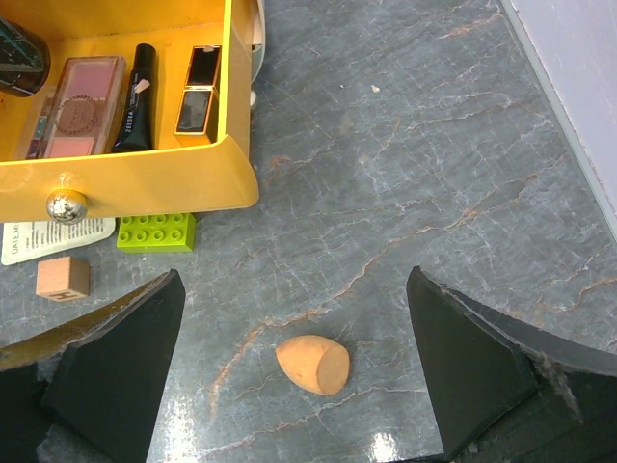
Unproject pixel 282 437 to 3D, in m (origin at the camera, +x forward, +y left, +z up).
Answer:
(0.310, 0.019, -0.154)

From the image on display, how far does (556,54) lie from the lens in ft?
1.432

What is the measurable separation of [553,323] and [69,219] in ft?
1.147

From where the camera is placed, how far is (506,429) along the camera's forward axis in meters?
0.080

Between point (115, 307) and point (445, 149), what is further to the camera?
point (445, 149)

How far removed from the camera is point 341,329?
1.100 ft

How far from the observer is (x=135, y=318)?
0.104 metres

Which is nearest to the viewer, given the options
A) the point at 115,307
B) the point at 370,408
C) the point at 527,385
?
the point at 527,385

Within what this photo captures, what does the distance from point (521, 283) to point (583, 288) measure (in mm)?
47

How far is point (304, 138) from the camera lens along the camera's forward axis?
1.328 ft

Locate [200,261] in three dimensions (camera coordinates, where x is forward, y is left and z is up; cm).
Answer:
(36.8, 9.6, -2.7)

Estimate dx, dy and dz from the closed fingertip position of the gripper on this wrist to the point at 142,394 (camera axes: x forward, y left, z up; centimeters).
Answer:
(-4.1, 3.9, -2.6)

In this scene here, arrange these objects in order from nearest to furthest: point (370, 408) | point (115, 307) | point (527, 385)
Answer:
point (527, 385)
point (115, 307)
point (370, 408)

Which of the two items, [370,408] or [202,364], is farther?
[202,364]

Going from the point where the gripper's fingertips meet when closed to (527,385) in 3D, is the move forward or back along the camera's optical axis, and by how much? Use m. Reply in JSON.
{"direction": "back", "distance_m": 0.077}

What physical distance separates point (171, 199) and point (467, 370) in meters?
0.211

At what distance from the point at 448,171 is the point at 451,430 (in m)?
0.303

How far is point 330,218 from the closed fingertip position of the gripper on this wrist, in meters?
0.225

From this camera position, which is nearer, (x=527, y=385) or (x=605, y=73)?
(x=527, y=385)

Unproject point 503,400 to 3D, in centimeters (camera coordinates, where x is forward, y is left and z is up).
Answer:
(8.1, -3.8, -3.3)

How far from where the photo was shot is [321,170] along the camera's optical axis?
391 mm

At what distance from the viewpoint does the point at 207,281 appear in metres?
0.361

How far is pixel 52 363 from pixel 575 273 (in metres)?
0.369

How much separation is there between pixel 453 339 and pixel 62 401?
0.087 m

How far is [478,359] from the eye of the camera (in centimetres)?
9.2

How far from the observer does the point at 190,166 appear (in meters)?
0.225

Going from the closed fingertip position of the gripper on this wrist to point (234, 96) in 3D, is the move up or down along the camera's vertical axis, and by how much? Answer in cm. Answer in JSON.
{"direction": "up", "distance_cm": 9.5}
